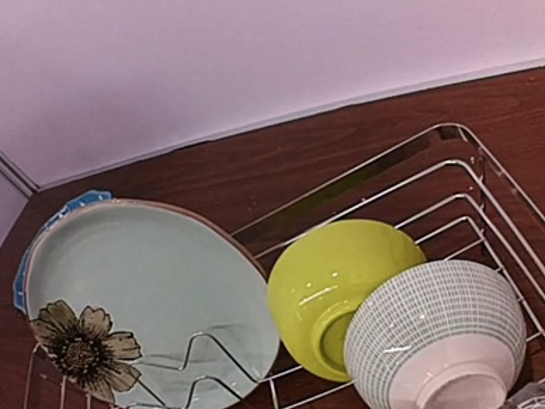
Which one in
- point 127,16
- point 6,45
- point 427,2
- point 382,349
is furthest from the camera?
point 6,45

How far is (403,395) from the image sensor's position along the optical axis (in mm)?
222

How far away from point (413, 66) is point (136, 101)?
417 millimetres

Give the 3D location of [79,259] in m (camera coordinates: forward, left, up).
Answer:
(0.317, 0.137, -0.038)

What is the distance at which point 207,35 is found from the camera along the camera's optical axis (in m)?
0.591

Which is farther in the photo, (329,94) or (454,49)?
(329,94)

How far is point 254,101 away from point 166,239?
1.263 feet

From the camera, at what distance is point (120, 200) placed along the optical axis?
29.1 centimetres

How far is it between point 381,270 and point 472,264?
2.08 inches

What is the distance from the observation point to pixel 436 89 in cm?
51.9

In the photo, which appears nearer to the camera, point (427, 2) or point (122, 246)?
point (122, 246)

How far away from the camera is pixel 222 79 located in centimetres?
63.8

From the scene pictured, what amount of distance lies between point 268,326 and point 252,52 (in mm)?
384

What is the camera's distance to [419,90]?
531mm

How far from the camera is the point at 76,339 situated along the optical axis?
1.147 feet

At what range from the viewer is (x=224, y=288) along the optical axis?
0.326m

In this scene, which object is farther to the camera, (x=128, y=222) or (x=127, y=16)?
(x=127, y=16)

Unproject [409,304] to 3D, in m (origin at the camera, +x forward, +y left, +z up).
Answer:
(0.237, -0.071, -0.052)

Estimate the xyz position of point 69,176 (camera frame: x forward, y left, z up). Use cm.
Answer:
(91.2, 41.4, 5.7)

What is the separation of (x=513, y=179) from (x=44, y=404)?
572 mm

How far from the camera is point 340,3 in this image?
1.669ft

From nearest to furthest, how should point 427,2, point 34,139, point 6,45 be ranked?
point 427,2 < point 6,45 < point 34,139

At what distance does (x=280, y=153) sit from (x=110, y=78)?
0.310 metres
